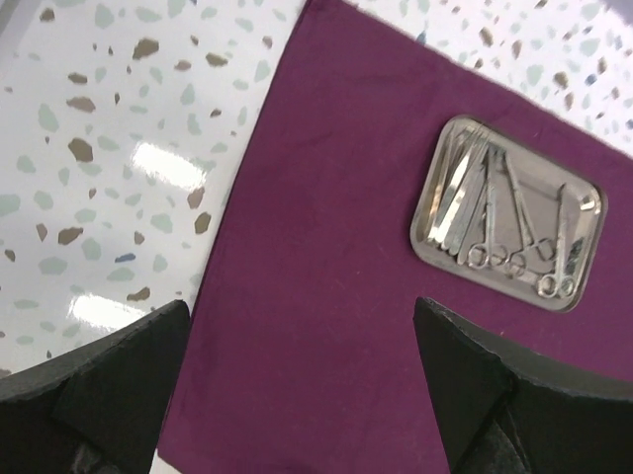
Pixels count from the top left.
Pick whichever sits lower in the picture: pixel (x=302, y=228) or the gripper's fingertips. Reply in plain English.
The gripper's fingertips are lower in the picture.
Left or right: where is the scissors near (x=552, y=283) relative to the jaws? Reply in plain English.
The scissors near (x=552, y=283)? right.
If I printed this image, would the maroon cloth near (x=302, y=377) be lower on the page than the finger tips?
Yes.
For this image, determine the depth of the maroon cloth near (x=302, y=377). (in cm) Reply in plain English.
Around 36.9 centimetres.
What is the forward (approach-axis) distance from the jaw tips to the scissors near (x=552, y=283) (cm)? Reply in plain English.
18.0 centimetres in the pointing direction.
